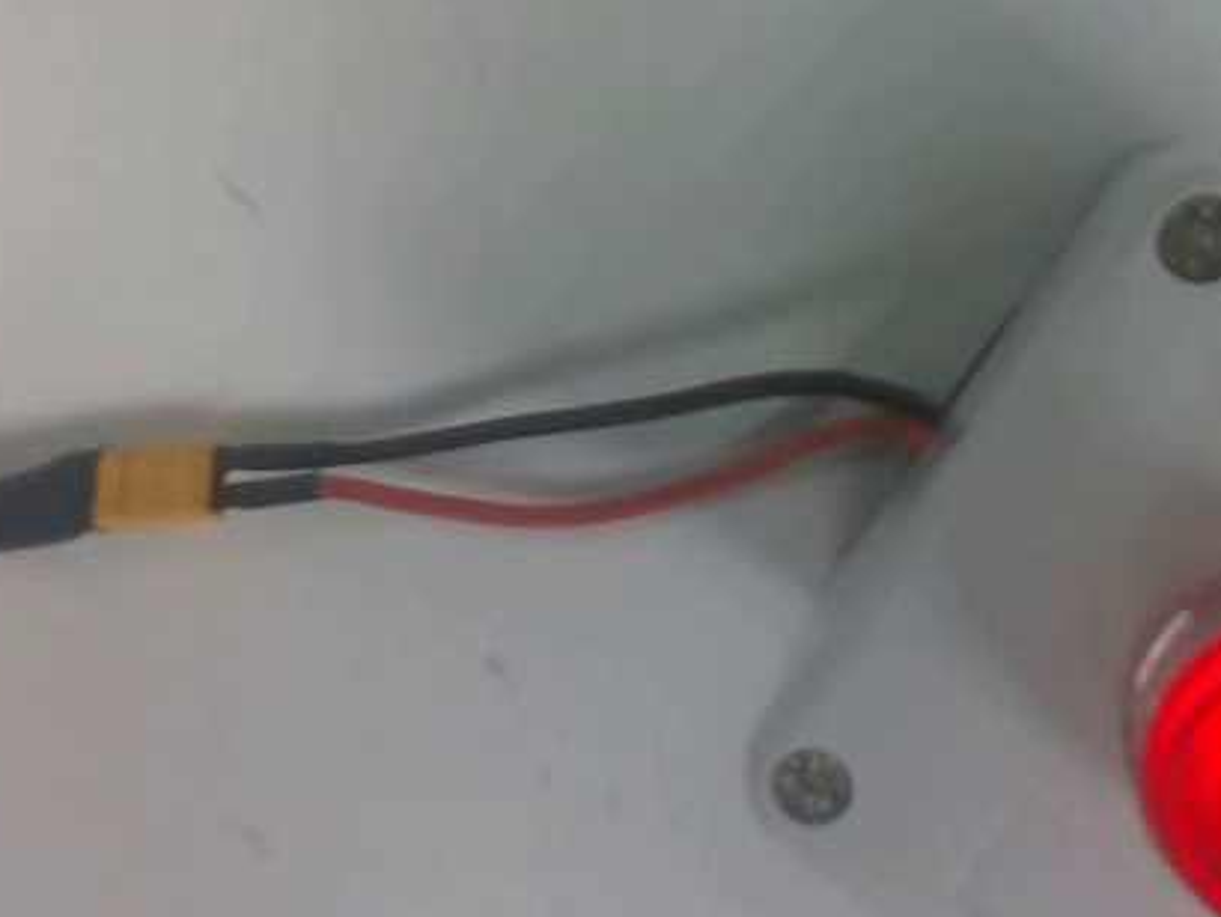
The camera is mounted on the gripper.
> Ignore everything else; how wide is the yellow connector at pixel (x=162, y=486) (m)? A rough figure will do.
Something like 0.01 m.
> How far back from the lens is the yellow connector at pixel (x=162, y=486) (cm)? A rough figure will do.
It's about 23 cm away.
